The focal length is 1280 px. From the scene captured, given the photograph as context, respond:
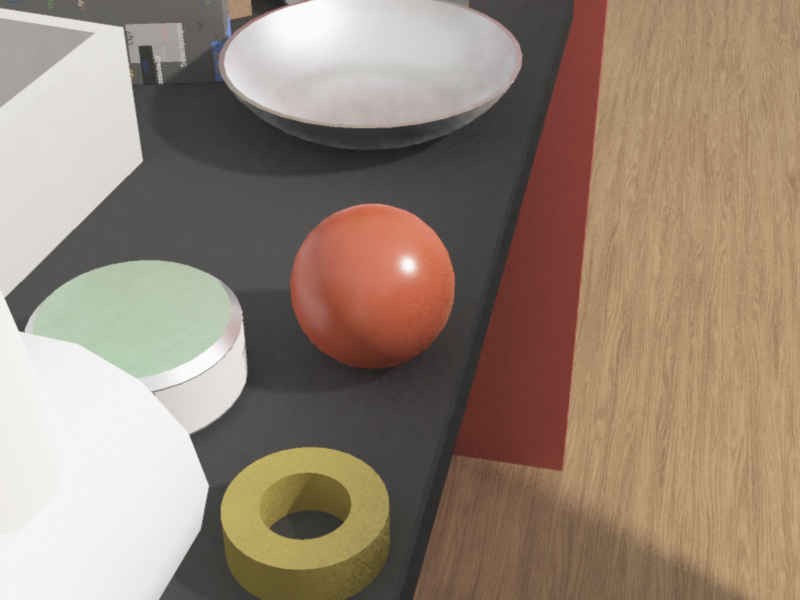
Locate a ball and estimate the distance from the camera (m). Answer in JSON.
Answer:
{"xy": [372, 286], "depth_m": 0.486}

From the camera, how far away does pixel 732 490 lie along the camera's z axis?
138.8 centimetres

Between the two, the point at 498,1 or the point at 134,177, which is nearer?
the point at 134,177

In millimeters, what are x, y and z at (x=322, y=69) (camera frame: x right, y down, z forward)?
(-45, -133, 735)

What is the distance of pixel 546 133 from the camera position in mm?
1170

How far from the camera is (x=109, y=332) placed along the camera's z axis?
493mm

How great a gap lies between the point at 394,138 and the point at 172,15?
0.544 feet

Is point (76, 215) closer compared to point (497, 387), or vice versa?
point (76, 215)

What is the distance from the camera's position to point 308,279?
1.630 feet

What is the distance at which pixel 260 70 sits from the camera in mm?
711

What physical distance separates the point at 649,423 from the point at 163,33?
91.5 cm

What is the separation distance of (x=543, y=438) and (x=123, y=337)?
3.109 feet

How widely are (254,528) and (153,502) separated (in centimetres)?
18.0

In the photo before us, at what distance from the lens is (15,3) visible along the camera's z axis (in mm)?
701

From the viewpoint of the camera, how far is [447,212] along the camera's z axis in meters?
0.625

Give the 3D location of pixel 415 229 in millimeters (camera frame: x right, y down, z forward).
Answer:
(6, -28, 501)

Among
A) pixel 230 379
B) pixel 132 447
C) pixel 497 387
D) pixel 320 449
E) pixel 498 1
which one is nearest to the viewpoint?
pixel 132 447

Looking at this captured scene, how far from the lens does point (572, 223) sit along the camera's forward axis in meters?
1.221
